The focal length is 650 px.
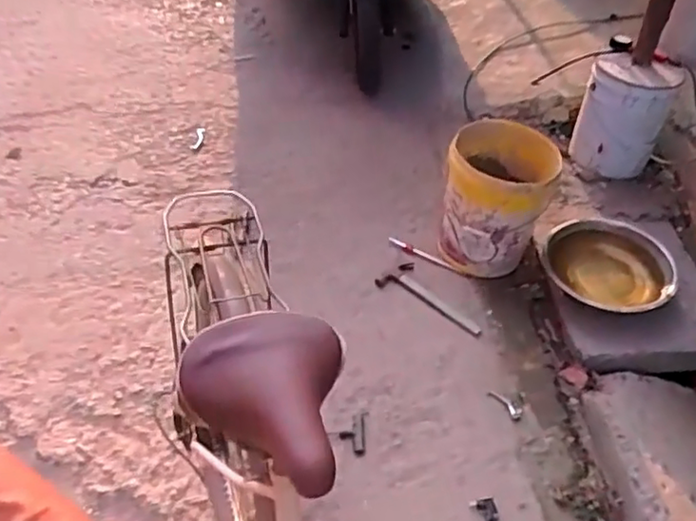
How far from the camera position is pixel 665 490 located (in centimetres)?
149.4

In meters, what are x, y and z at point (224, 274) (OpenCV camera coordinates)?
(-0.209, 0.023, 1.130)

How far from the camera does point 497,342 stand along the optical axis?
1786 mm

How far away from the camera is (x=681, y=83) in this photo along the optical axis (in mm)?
2093

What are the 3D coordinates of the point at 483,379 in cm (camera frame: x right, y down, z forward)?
(35.6, 31.2, 169.6)

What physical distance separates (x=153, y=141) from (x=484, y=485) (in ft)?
5.540

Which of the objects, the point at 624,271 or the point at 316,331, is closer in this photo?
the point at 316,331

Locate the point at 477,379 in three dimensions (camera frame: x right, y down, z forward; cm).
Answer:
(34.0, 31.2, 169.5)

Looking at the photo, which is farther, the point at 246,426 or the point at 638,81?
the point at 638,81

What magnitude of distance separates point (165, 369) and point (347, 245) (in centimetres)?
64.8

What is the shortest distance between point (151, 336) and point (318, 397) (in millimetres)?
1122

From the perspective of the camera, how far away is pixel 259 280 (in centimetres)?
112.6

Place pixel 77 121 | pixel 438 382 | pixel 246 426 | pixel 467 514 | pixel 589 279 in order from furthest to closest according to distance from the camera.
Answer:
1. pixel 77 121
2. pixel 589 279
3. pixel 438 382
4. pixel 467 514
5. pixel 246 426

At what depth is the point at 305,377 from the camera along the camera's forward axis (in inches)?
30.43

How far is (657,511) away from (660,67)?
1400 mm

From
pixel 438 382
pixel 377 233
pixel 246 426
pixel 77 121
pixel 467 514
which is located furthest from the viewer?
pixel 77 121

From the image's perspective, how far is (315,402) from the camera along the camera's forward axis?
0.772 m

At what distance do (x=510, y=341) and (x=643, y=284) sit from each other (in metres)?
0.450

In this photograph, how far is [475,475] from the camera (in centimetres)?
153.1

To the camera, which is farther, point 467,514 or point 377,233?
point 377,233

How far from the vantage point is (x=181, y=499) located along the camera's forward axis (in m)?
1.479

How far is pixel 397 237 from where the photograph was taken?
2.112 meters

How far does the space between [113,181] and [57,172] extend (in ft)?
0.718
